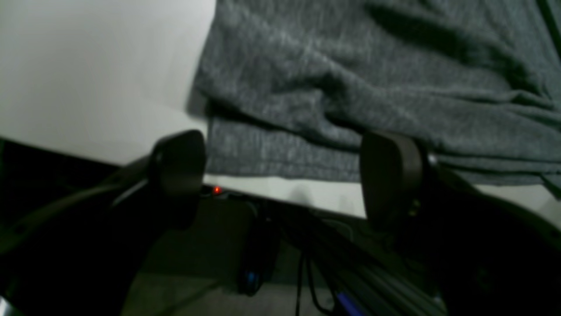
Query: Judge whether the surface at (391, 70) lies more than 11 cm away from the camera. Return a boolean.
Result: True
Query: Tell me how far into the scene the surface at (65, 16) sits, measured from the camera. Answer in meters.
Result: 0.109 m, roughly.
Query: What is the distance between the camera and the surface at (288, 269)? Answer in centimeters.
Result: Depth: 86.6 cm.
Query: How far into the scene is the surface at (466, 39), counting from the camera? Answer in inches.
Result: Depth: 7.3 in.
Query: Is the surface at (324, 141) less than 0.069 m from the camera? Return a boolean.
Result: False
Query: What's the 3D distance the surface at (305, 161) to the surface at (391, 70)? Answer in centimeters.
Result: Around 9.6 cm, point to point.
